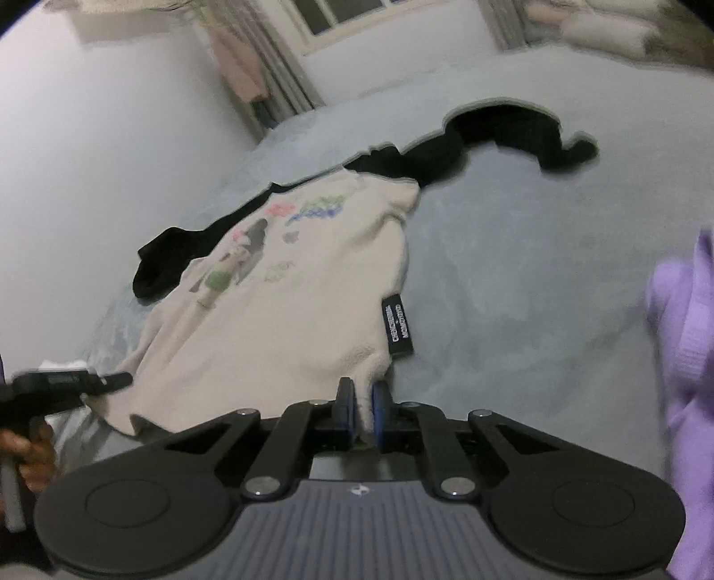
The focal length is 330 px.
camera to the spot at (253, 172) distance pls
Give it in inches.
Looks like 33.3in.
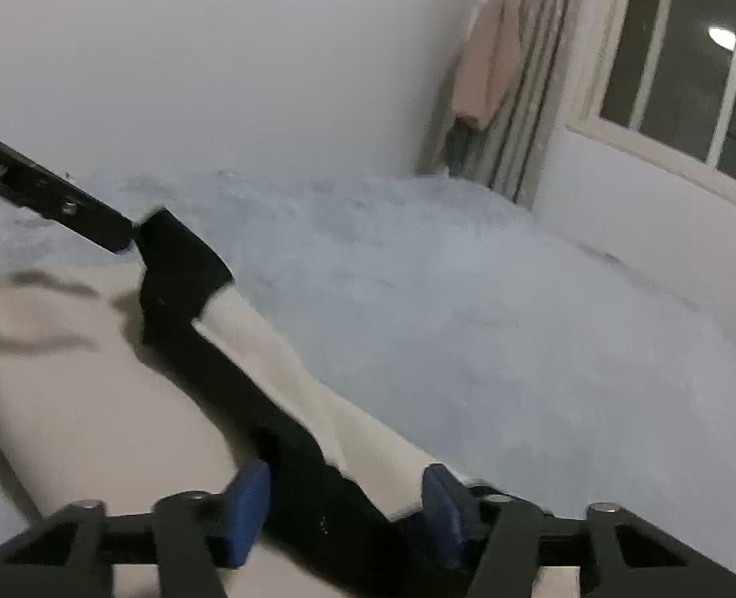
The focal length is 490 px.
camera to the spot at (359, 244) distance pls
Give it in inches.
Looks like 23.6in.
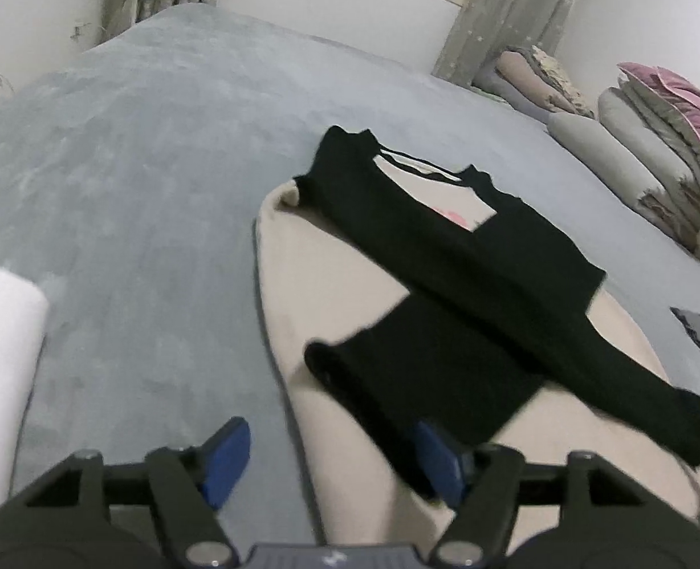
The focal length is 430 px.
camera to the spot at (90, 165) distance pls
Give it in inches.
Looks like 10.6in.
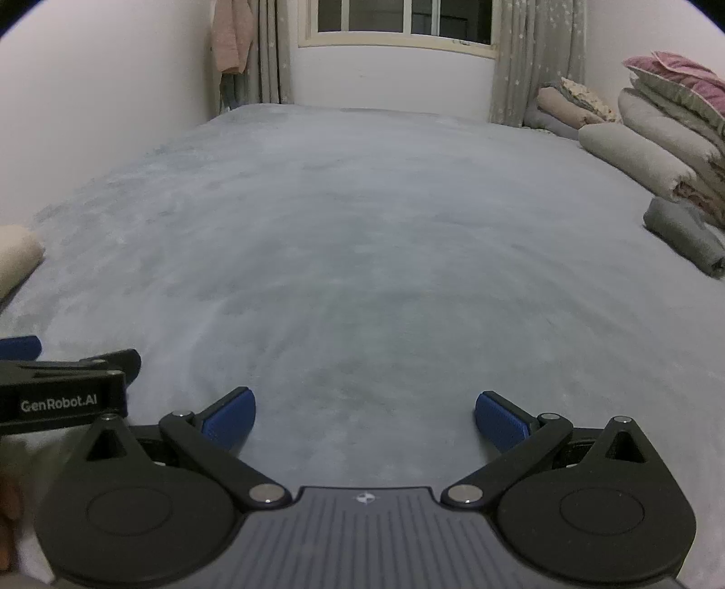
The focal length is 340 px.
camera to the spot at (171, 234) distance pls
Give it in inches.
Looks like 10.6in.
